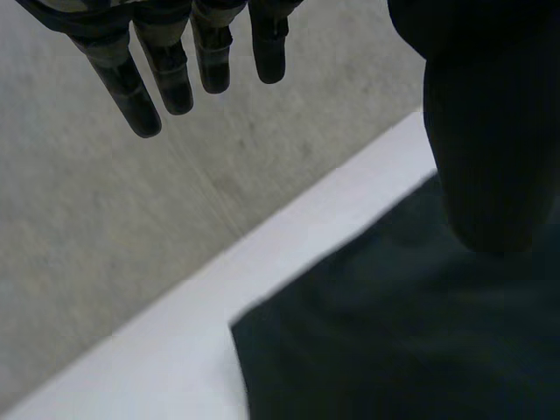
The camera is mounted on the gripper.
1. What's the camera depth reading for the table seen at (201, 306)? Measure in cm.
About 49.9 cm.
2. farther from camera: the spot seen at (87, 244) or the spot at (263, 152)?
The spot at (263, 152) sits farther back.
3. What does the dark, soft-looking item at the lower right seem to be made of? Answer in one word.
Fabric
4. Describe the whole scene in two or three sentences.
A black robotic hand reaches in from the top and right of the view, over a white surface with a dark piece of cloth lying on it. Beyond the white surface's edge is a plain grey area that looks like a concrete floor. The picture is rather blurry.
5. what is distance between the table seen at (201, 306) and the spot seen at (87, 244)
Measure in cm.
Just about 22.3 cm.
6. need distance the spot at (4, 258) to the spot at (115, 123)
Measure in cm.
I get 26.3 cm.
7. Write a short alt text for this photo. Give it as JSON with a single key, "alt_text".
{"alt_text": "Blurry view past black robotic fingers of a dark cloth on a white surface, with a grey floor beyond its edge"}
